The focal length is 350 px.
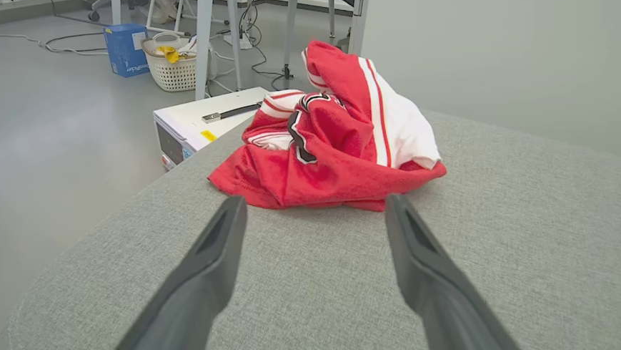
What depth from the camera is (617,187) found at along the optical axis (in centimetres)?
33.2

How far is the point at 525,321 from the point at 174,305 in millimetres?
220

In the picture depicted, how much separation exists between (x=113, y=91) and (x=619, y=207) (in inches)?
59.01

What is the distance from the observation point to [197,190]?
0.988 feet

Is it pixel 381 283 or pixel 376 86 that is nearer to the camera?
pixel 381 283

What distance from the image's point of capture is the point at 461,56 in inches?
24.95

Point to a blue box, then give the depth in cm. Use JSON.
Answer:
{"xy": [128, 59], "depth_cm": 130.5}

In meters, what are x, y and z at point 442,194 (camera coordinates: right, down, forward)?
(0.115, 0.017, 0.305)

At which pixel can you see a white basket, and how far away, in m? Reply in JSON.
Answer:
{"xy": [174, 71], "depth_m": 1.194}

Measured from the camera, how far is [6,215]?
2.541ft

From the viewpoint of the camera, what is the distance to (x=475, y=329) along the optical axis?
0.065 meters

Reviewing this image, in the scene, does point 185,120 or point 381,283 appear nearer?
point 381,283

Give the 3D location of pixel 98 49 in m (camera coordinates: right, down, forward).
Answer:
(-1.047, -0.619, 1.685)

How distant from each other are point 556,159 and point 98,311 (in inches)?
17.14

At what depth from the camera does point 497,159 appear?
361 millimetres

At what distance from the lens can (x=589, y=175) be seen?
350 mm

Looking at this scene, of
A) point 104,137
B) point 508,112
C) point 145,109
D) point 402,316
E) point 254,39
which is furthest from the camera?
point 254,39

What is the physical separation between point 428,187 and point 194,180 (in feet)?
0.689

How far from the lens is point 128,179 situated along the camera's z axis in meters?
0.911
